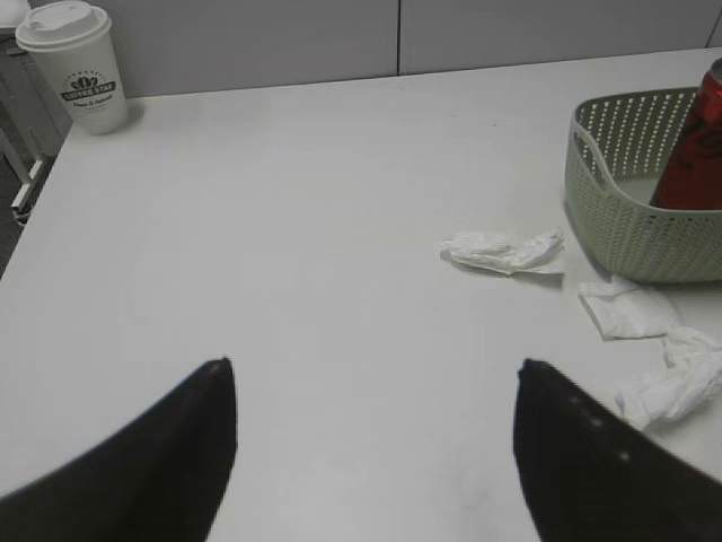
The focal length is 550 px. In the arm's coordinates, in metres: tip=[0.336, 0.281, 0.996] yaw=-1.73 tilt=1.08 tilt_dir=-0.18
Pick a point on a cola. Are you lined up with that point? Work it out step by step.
Cola: pixel (693, 147)
Going straight down, the gripper lands: below the picture
Gap right in the picture ≈ 0.244 m
Gap up in the picture ≈ 0.281 m
Picture right, in the arm's axes = (cos(yaw), sin(yaw)) = (cos(-1.73), sin(-1.73)) = (-0.159, -0.987)
Picture up, in the arm's axes = (-sin(yaw), cos(yaw)) = (0.987, -0.159)
Move = gap right × picture right + gap up × picture up = 0.244 × (-0.159, -0.987) + 0.281 × (0.987, -0.159) = (0.239, -0.286) m
Goal = tip + move = (0.336, 0.281) + (0.239, -0.286) = (0.575, -0.005) m
Distance to move = √(0.239² + (-0.286)²) = 0.373 m
Lined up (within 0.02 m)? 0.373 ≥ 0.02, so no
